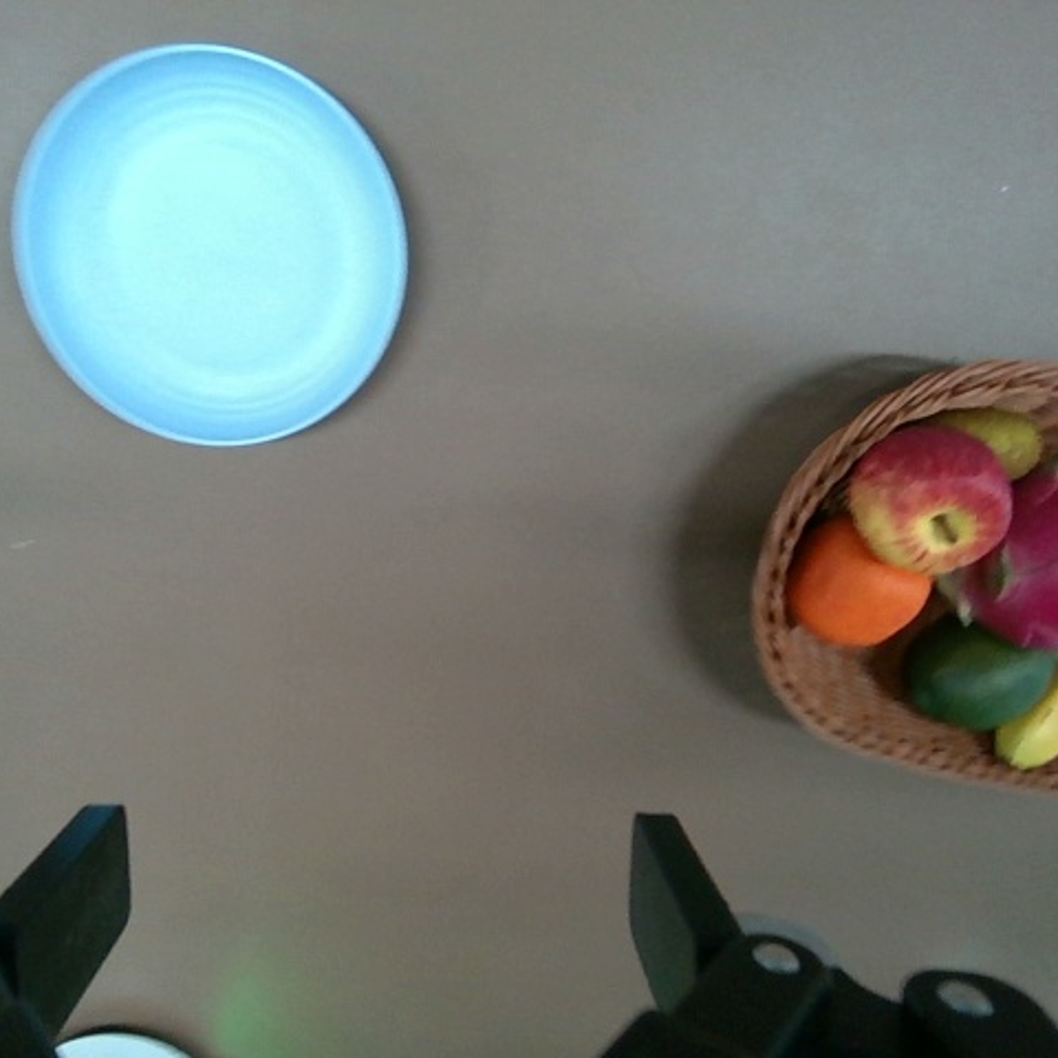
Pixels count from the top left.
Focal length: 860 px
When it comes to actual width, the wider of the orange fruit at (847, 594) and the blue plate at (210, 236) is the blue plate.
Left/right direction to push the orange fruit at (847, 594) to the blue plate at (210, 236): left.
The vertical direction in the picture that takes the basket at (840, 693) to the apple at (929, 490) is up.
In this photo, the way the basket at (840, 693) must go, left or right, to reach the blue plate at (210, 236) is left.
In this photo, the way the blue plate at (210, 236) must go, left or right, to reach the apple is right.
Along the image's vertical axis, the blue plate at (210, 236) is displaced from the basket at (840, 693) in this direction: up.
Toward the orange fruit at (847, 594), the blue plate at (210, 236) must move in the image in this vertical direction: down.
